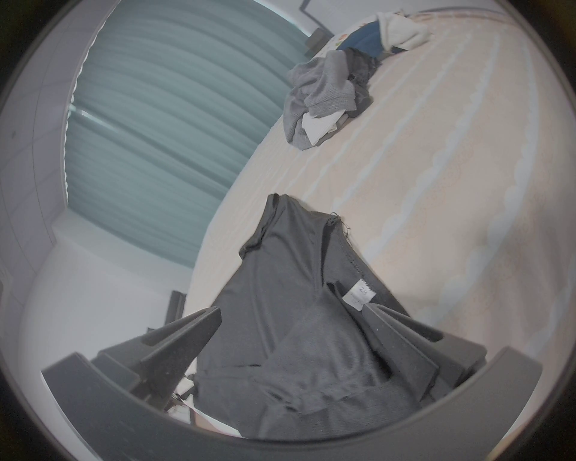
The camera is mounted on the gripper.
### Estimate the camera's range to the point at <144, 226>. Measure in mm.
That's 1711 mm.

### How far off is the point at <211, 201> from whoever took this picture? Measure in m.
Roughly 1.706 m.

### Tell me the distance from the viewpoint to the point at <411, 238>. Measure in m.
It's roughly 0.109 m from the lens.

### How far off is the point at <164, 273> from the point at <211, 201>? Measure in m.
That's roughly 1.488 m.

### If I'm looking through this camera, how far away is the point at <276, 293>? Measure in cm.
The depth is 21.5 cm.

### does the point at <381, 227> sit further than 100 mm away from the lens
Yes

